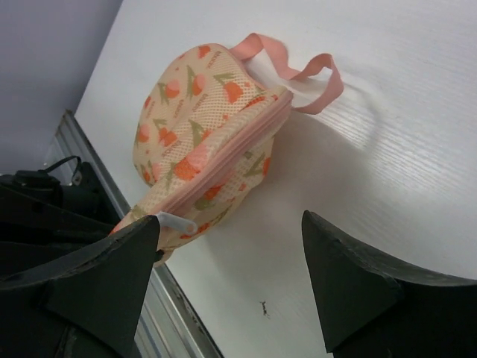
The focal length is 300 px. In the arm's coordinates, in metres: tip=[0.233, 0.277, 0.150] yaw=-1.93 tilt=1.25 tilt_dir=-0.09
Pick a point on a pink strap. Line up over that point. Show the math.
Pink strap: at (254, 42)
Spot straight below the gripper: (328, 236)
Error right in the image ~ -0.056 m
Error up in the image ~ 0.211 m
Image right, in the arm's axes = (cos(yaw), sin(yaw)) = (cos(-1.93), sin(-1.93)) = (-0.352, -0.936)
Image up, in the arm's axes = (-sin(yaw), cos(yaw)) = (0.936, -0.352)
Move = error right * image right + error up * image up = -0.056 * (-0.352, -0.936) + 0.211 * (0.936, -0.352) = (0.217, -0.022) m
New position = tip + move = (0.233, 0.277) + (0.217, -0.022) = (0.450, 0.255) m
Distance to move = sqrt(0.217**2 + (-0.022)**2) = 0.218 m
Lined up already (within 0.02 m)? 0.218 >= 0.02, so no
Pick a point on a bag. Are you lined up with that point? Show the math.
Bag: at (211, 121)
Spot straight below the gripper: (328, 236)
Error right in the image ~ -0.076 m
Error up in the image ~ 0.105 m
Image right, in the arm's axes = (cos(yaw), sin(yaw)) = (cos(-1.93), sin(-1.93)) = (-0.352, -0.936)
Image up, in the arm's axes = (-sin(yaw), cos(yaw)) = (0.936, -0.352)
Move = error right * image right + error up * image up = -0.076 * (-0.352, -0.936) + 0.105 * (0.936, -0.352) = (0.125, 0.034) m
New position = tip + move = (0.233, 0.277) + (0.125, 0.034) = (0.358, 0.311) m
Distance to move = sqrt(0.125**2 + 0.034**2) = 0.130 m
Lined up (within 0.02 m)? 0.130 >= 0.02, so no
